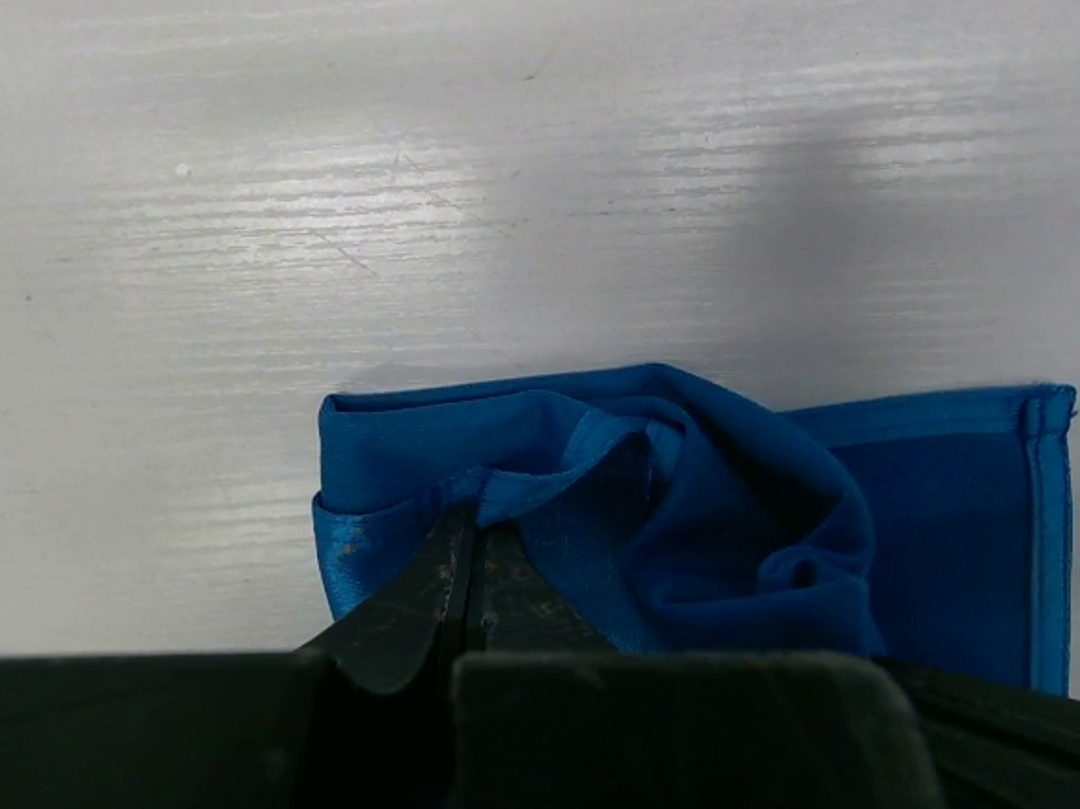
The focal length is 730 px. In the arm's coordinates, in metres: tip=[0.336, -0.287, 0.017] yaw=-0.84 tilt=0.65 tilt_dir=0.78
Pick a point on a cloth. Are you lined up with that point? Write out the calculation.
Cloth: pixel (696, 517)
Where the gripper would land, going straight down: (482, 514)
Offset right in the image ≈ 0.044 m
Offset up in the image ≈ 0.002 m
Image right, in the arm's axes = (cos(yaw), sin(yaw)) = (cos(-0.84), sin(-0.84)) = (0.667, -0.745)
Image up, in the arm's axes = (-sin(yaw), cos(yaw)) = (0.745, 0.667)
Move = offset right × image right + offset up × image up = 0.044 × (0.667, -0.745) + 0.002 × (0.745, 0.667) = (0.031, -0.031) m
Goal = tip + move = (0.336, -0.287) + (0.031, -0.031) = (0.367, -0.318) m
Length of the move = √(0.031² + (-0.031)²) = 0.044 m
Lined up (within 0.02 m)? 0.044 ≥ 0.02, so no
